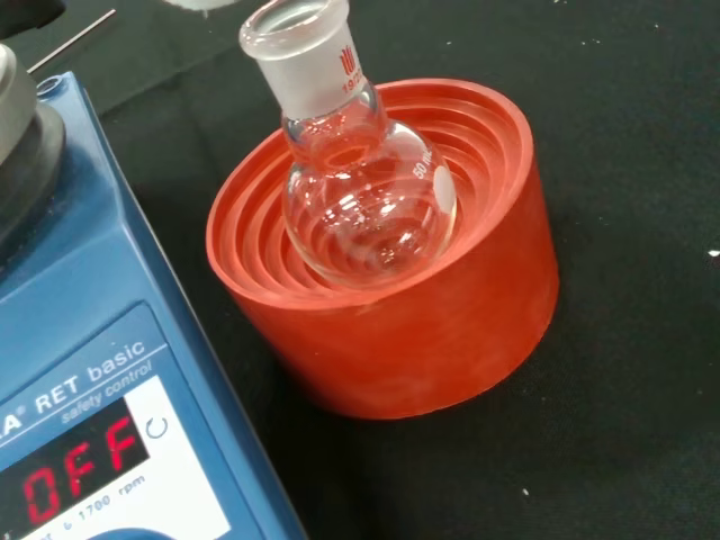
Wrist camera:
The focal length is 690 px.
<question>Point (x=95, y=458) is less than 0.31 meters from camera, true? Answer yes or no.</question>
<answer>yes</answer>
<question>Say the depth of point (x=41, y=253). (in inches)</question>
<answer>Estimated at 7.7 inches.</answer>
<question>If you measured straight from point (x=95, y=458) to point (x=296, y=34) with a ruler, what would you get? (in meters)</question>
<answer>Around 0.103 meters, point to point.</answer>
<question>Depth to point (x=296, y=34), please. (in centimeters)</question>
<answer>15.5 centimeters from the camera.</answer>
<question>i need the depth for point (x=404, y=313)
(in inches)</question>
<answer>About 6.3 inches.</answer>
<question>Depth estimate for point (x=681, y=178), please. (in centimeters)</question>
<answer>Close to 21.9 centimeters.</answer>
